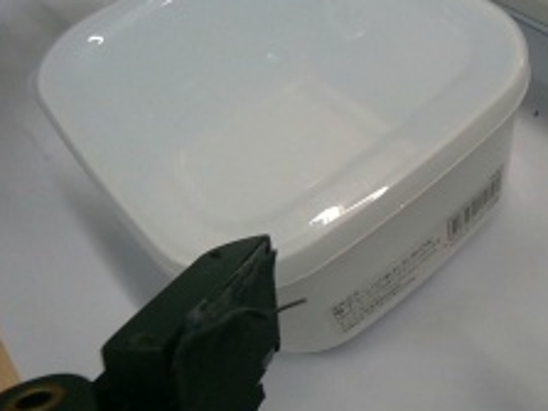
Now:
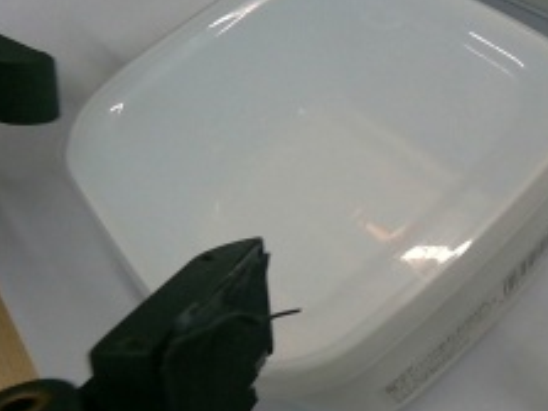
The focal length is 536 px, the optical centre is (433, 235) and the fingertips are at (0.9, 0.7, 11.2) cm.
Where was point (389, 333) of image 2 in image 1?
[336, 241]
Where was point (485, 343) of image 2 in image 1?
[431, 286]
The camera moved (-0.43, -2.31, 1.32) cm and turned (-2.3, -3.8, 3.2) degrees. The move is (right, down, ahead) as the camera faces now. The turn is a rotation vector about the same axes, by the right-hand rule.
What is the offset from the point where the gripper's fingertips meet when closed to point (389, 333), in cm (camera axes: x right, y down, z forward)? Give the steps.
Same point in image 1: (336, 241)
Lens distortion: small
Without the rotation = (336, 241) rotated by (2.3, 3.8, -3.2) degrees = (372, 224)
Shift in y = 224 - 333 = -109 px
Pixels from centre = 224 - 235 = -11 px
Depth = (focal length * move down - pixels from centre * move ahead) / shift = (536 * (-2.31) - (-11) * 1.32) / (-109) = (-1238.16 - (-14.52)) / (-109) = -1223.64 / (-109) = 11.2 cm
Right of the camera = (x - centre x) * depth / focal length = (389 - 433) * 11.2 / 536 = -0.9 cm
Down from the camera = (y - centre y) * depth / focal length = (333 - 235) * 11.2 / 536 = 2.0 cm
From the fingertips = (right, down, depth) - fingertips = (-0.9, 2.0, 11.2) - (0.9, 0.7, 11.2) = (-1.8, 1.3, 0.0) cm
If I closed now, would that point be between the fingertips? maybe
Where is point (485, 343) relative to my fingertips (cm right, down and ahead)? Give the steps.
Same point in image 1: (431, 286)
Lens distortion: small
Without the rotation = (431, 286) rotated by (2.3, 3.8, -3.2) degrees = (469, 263)
Shift in y = 263 - 343 = -80 px
Pixels from centre = 263 - 235 = 28 px
Depth = (focal length * move down - pixels from centre * move ahead) / shift = (536 * (-2.31) - 28 * 1.32) / (-80) = (-1238.16 - 36.96) / (-80) = -1275.12 / (-80) = 15.9 cm
Right of the camera = (x - centre x) * depth / focal length = (485 - 433) * 15.9 / 536 = 1.5 cm
Down from the camera = (y - centre y) * depth / focal length = (343 - 235) * 15.9 / 536 = 3.2 cm
From the fingertips = (right, down, depth) - fingertips = (1.5, 3.2, 15.9) - (0.9, 0.7, 11.2) = (0.6, 2.5, 4.7) cm
If I closed now, would that point be between the fingertips? no
